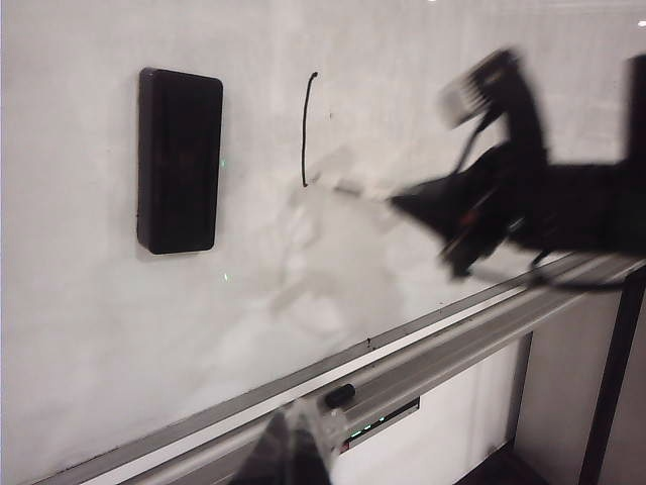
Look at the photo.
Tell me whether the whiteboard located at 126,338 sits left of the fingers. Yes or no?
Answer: yes
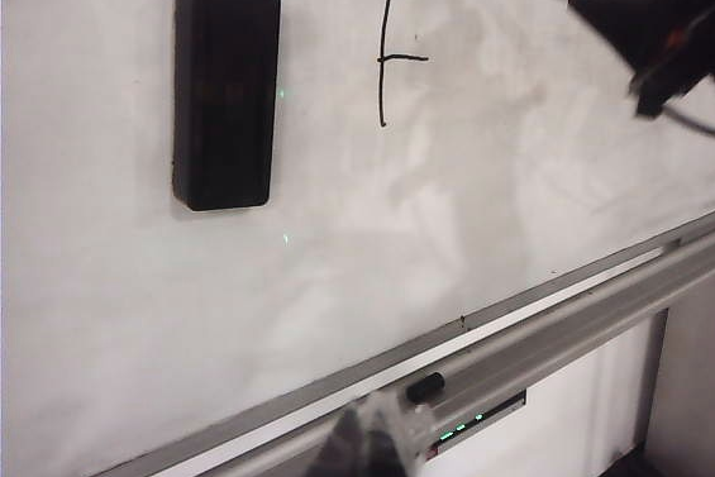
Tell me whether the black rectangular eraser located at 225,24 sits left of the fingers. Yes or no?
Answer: yes
